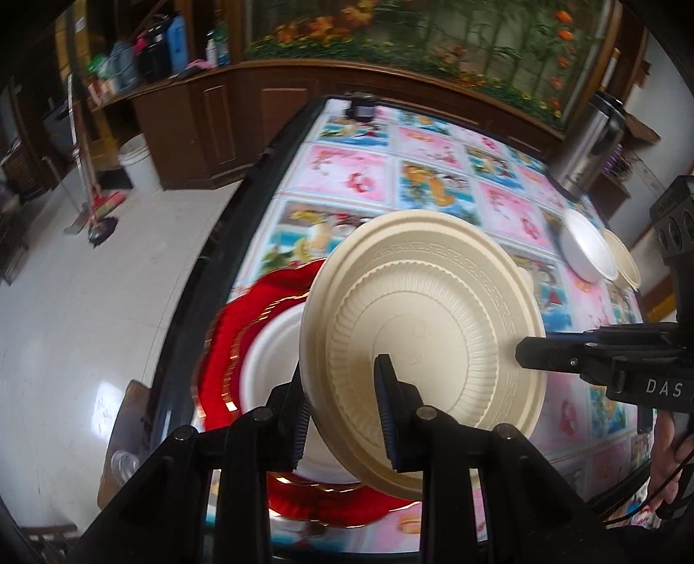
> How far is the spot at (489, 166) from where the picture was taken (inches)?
approx. 17.8 in
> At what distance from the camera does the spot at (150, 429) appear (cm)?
approx. 17.4 cm
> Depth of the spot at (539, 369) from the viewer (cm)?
approx. 12.4 cm
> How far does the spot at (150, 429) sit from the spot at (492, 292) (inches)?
approx. 12.1 in
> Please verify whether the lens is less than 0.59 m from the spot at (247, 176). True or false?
true
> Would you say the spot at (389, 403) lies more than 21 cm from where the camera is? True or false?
false
